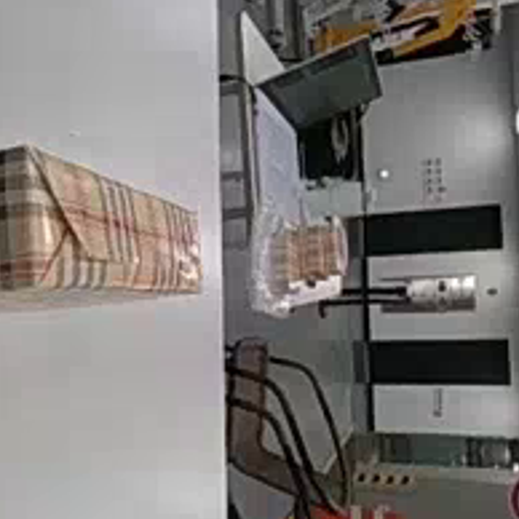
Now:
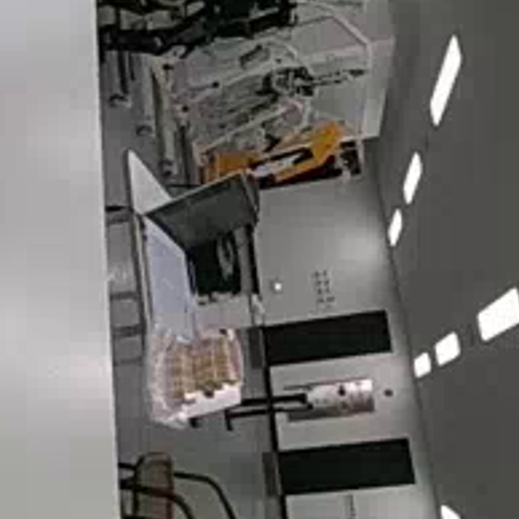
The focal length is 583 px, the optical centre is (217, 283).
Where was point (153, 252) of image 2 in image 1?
[264, 130]
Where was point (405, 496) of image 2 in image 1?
[497, 396]
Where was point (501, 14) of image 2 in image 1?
out of view
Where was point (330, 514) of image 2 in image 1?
[416, 405]
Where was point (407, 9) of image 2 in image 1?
out of view
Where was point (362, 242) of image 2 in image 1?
[484, 127]
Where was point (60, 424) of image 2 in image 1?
[167, 315]
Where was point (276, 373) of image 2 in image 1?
[375, 264]
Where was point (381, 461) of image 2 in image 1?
[476, 359]
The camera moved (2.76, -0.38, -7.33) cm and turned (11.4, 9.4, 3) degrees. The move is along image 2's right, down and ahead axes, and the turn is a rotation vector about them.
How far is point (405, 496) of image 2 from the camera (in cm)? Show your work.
Match in image 1: (497, 396)
Lens distortion: small
With the camera's turn undone = (497, 396) rotated by (-11.4, -9.4, -3) degrees = (407, 499)
Disparity in y = 499 − 496 = 3 px, too small to triangulate
Depth ≈ 865.3 cm
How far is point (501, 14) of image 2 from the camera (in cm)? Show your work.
Match in image 1: out of view, so can't triangulate
Depth ≈ 429.0 cm
